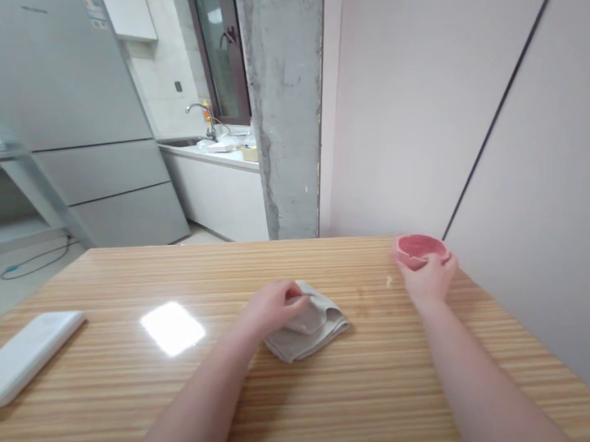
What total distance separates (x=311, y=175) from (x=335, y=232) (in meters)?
0.313

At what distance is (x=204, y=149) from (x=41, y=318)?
112.9cm

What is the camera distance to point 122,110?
3.978 ft

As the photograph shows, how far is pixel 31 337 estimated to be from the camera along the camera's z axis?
40.0 cm

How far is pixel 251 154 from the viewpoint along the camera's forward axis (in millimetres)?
1076

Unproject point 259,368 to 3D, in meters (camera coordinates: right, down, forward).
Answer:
(-0.048, 0.264, 0.361)

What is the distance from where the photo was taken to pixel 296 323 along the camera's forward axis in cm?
39.8

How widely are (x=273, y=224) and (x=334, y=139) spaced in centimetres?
51.3

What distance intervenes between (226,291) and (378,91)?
68.5 centimetres

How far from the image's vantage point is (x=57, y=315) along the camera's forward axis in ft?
1.488

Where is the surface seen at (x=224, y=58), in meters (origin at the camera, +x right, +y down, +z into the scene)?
(-0.506, -1.538, 1.696)

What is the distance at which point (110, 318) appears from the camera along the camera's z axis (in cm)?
47.0

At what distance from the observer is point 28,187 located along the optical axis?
1.627 metres

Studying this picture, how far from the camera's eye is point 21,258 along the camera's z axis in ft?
6.029

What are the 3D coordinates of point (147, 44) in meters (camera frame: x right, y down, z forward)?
(-1.121, -1.773, 1.802)

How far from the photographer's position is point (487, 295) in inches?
18.82
